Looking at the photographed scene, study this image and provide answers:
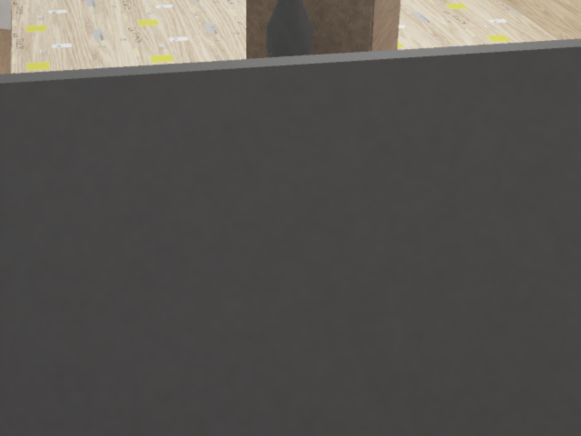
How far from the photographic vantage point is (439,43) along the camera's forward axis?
2175 mm

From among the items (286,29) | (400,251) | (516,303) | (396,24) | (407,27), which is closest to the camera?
(400,251)

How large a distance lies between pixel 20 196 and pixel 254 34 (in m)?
0.988

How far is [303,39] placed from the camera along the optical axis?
1.626m

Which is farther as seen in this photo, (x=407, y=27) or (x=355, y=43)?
(x=407, y=27)

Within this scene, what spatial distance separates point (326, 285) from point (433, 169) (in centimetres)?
14.1

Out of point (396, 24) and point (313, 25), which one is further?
point (396, 24)

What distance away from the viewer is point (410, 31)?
2244 mm

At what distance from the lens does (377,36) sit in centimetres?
172.4

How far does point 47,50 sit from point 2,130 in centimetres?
136.7

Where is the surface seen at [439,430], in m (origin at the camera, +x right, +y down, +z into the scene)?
(0.151, 0.214, 1.029)

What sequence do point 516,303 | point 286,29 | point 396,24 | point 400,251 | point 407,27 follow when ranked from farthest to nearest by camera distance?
point 407,27, point 396,24, point 286,29, point 516,303, point 400,251

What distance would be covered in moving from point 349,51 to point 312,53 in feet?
0.207

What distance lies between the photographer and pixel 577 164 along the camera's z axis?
917 millimetres

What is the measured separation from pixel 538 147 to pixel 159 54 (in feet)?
4.287

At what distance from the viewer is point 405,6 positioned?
2408 millimetres

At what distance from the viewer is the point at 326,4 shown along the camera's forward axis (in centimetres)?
167.8

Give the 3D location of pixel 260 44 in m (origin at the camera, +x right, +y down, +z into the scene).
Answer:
(-0.052, -0.295, 1.743)

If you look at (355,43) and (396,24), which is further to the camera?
(396,24)

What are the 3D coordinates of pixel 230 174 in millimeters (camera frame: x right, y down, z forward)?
(-50, -36, 841)

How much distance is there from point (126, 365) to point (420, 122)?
0.334 metres

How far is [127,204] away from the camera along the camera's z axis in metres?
0.832

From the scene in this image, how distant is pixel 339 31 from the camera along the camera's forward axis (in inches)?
66.65
